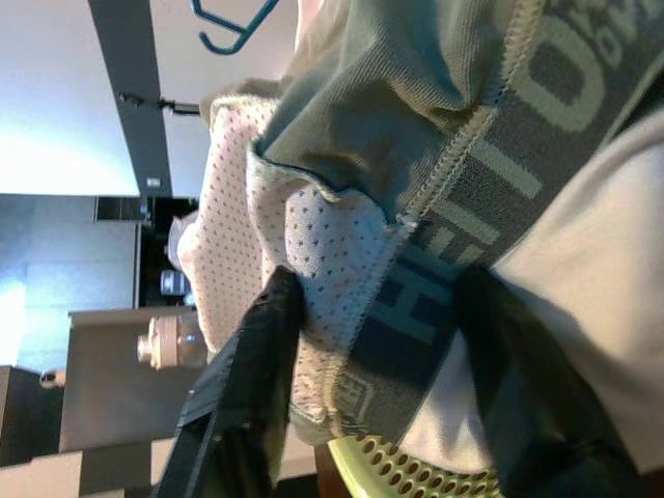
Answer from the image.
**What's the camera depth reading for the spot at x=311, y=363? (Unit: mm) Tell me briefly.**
109 mm, roughly.

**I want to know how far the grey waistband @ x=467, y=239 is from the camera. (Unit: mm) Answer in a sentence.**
Its depth is about 94 mm.

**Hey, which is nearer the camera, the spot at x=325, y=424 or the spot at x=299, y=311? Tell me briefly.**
The spot at x=299, y=311, it seems.

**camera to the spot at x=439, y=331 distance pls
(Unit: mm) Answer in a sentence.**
The camera is 102 mm from the spot at x=439, y=331.

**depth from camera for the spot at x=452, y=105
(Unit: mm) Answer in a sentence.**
It's about 82 mm away.

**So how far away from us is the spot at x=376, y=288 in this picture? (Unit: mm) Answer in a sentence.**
It's 97 mm away.

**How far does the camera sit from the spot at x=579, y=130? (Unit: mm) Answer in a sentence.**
The spot at x=579, y=130 sits about 81 mm away.

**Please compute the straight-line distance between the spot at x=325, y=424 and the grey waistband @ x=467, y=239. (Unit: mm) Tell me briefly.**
66 mm

